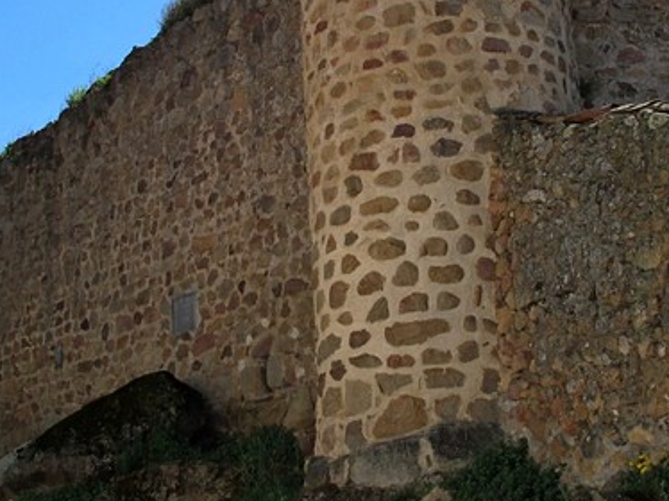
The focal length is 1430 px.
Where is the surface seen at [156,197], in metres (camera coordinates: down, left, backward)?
(-0.56, 1.87, -15.08)

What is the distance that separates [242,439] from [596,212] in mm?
4750

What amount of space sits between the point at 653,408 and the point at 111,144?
355 inches

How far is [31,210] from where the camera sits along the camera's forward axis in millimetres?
17882

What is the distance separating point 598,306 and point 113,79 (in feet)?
28.0

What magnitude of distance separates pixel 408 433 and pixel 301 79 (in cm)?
417

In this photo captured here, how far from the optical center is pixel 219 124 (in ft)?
46.1

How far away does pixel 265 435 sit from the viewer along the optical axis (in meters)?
12.4

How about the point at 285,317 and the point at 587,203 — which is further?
the point at 285,317

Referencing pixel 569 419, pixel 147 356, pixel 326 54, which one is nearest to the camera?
pixel 569 419

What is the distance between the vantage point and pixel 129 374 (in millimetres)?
15219

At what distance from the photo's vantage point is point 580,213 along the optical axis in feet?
30.7

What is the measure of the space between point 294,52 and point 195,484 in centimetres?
398

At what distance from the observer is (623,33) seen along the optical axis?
1163 cm

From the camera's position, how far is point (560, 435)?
9.25 meters

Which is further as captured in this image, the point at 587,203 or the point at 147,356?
the point at 147,356

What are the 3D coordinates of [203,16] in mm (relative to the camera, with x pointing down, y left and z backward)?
(-2355, 1325, -14425)

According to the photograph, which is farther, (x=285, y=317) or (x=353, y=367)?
(x=285, y=317)

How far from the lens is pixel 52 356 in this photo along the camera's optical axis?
1701 centimetres

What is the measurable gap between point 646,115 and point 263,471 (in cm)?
463

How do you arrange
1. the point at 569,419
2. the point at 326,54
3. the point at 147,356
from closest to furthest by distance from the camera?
the point at 569,419
the point at 326,54
the point at 147,356

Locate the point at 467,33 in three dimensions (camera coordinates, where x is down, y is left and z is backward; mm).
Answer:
(-1609, -986, -10515)

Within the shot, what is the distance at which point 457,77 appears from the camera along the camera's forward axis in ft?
34.2
